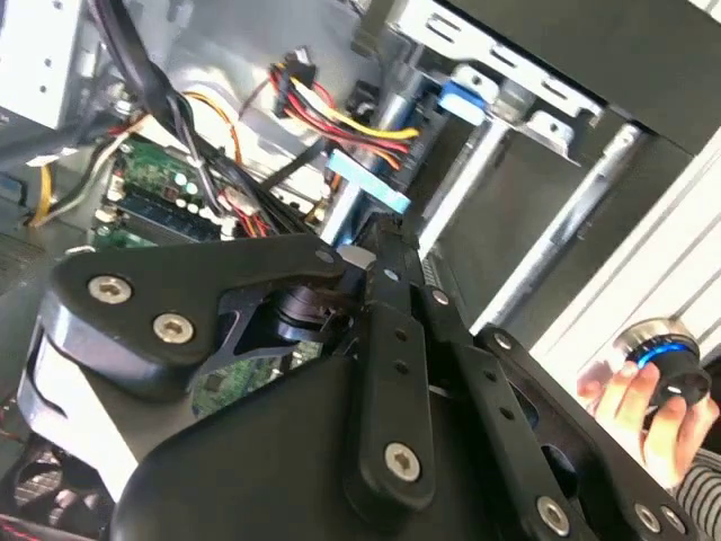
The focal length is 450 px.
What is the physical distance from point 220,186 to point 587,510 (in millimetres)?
256

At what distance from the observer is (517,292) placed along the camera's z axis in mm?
193

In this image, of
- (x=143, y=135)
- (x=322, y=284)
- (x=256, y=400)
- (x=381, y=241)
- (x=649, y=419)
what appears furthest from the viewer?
(x=649, y=419)

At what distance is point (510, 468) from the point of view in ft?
0.227

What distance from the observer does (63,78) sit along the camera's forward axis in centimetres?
16.2

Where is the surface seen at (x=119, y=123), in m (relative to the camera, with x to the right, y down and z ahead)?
(-0.155, -0.095, 0.289)

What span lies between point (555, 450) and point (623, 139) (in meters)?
0.123

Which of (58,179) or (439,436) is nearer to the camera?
(439,436)

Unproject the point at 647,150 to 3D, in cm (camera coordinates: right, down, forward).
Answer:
(10.5, -4.3, 16.0)

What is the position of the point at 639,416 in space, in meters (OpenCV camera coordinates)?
(0.238, 0.125, 0.374)

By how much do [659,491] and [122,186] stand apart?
0.345 meters

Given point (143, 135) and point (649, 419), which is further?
point (649, 419)

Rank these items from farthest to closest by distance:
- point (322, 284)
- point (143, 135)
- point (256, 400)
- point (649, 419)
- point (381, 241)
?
1. point (649, 419)
2. point (143, 135)
3. point (381, 241)
4. point (322, 284)
5. point (256, 400)

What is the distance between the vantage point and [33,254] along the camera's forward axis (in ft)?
1.020

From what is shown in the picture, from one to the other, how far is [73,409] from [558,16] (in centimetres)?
16.6

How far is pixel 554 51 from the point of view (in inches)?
5.74

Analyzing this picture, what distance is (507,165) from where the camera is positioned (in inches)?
11.81

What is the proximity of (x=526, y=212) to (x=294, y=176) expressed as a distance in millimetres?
173

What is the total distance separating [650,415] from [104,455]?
1.479 feet

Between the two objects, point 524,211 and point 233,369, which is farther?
point 233,369

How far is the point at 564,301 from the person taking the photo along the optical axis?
0.188 metres

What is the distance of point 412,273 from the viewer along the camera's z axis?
5.33 inches

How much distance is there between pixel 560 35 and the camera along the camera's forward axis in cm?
14.4
